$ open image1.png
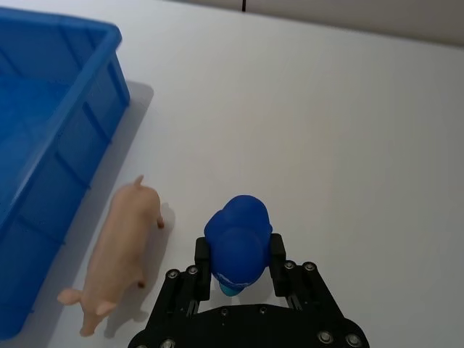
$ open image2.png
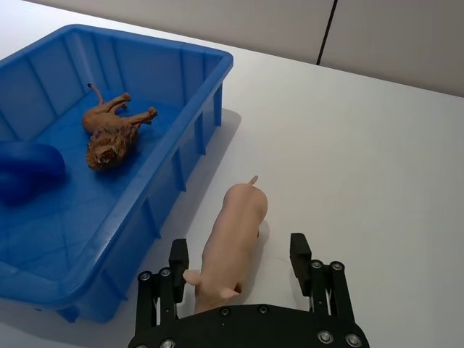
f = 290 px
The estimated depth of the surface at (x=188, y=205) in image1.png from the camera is 23.1 cm.
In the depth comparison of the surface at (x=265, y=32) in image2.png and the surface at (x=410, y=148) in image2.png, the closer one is the surface at (x=410, y=148) in image2.png.
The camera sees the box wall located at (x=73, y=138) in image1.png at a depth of 20.3 cm.
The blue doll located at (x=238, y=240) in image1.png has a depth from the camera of 15.4 cm.
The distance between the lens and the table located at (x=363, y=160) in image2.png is 28.4 cm.
